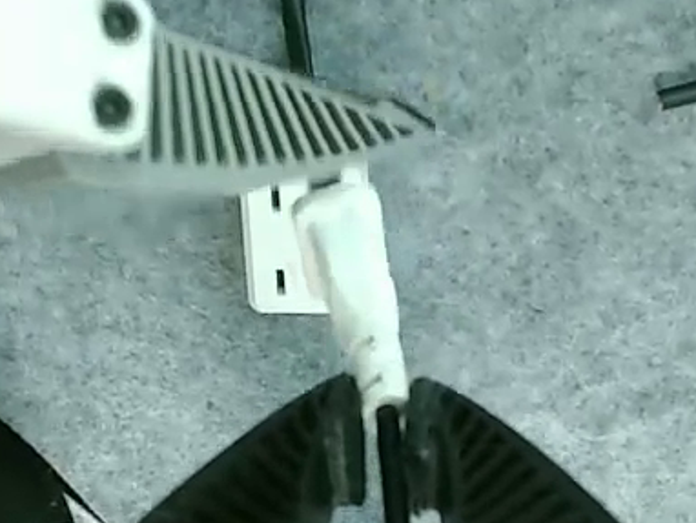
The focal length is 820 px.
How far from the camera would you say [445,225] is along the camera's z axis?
0.707 feet

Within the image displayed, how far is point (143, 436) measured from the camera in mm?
252

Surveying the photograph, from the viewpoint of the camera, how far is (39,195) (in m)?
0.22

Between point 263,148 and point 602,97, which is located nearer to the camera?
point 263,148

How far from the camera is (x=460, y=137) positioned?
0.673 ft

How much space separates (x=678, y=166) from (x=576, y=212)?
0.093 feet

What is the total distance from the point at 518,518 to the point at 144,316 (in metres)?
0.16

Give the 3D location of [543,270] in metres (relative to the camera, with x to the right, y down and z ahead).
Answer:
(0.053, 0.003, 0.218)

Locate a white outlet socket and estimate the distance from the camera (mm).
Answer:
(277,254), 206 mm

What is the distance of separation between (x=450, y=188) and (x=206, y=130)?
98 mm

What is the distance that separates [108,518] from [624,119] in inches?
7.59

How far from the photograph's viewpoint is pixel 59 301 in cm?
23.6

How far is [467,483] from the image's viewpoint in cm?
10.5

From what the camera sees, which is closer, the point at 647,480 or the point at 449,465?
the point at 449,465

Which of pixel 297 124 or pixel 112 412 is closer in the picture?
pixel 297 124

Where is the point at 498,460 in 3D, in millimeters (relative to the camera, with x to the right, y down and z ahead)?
(20, 26, 108)

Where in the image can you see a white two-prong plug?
(352, 268)

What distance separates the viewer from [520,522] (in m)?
0.10

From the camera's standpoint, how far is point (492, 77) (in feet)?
0.65
